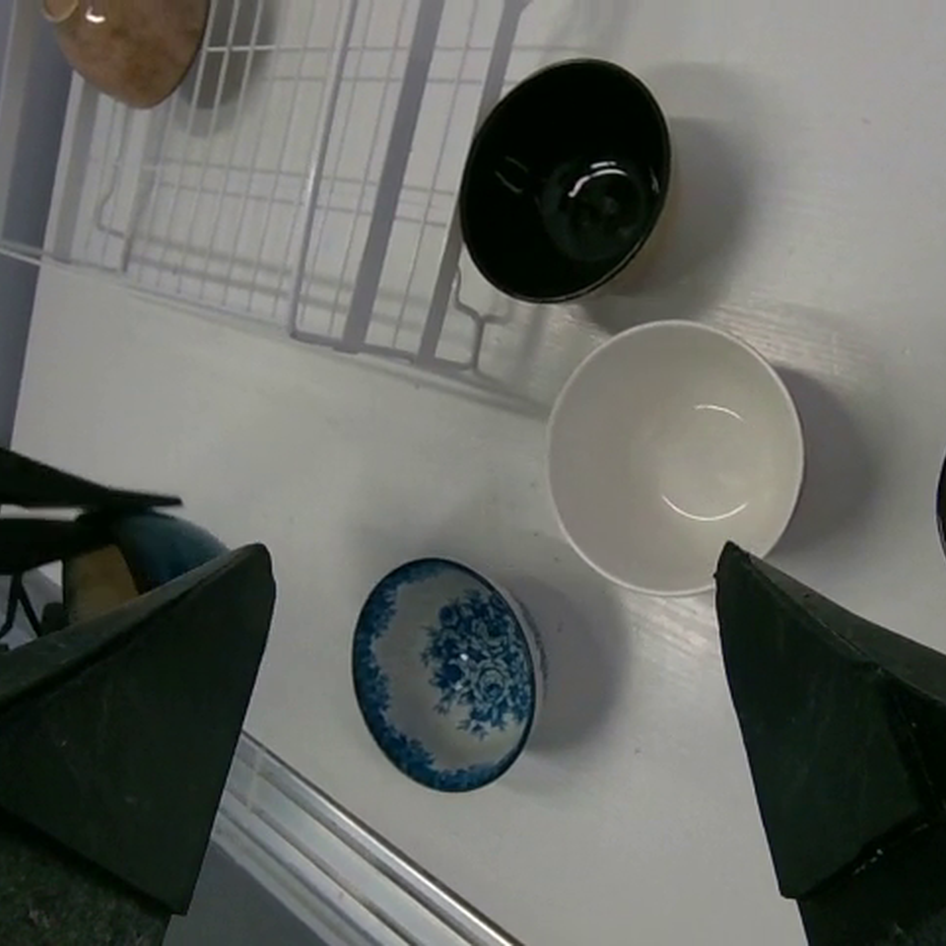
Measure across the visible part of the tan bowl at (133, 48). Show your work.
Physical size ~ 8.7 cm
Edge pixels: (64, 54), (196, 54)
Size in pixels = 196 - 64 = 132 px
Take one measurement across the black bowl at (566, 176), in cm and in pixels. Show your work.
Physical size ~ 11.1 cm
Edge pixels: (564, 62), (564, 300)
Size in pixels = 300 - 62 = 238 px
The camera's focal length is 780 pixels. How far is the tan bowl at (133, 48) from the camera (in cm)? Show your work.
Distance from the camera = focal length * physical size / size in pixels = 780 * 8.7 / 132 = 51.4 cm
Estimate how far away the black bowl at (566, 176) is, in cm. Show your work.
Distance from the camera = focal length * physical size / size in pixels = 780 * 11.1 / 238 = 36.4 cm
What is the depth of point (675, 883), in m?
0.385
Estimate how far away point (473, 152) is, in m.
0.389
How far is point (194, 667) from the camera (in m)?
0.114
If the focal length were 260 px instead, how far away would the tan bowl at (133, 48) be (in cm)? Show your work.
Distance from the camera = focal length * physical size / size in pixels = 260 * 8.7 / 132 = 17.1 cm
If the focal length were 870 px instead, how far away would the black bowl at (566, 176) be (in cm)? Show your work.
Distance from the camera = focal length * physical size / size in pixels = 870 * 11.1 / 238 = 40.6 cm
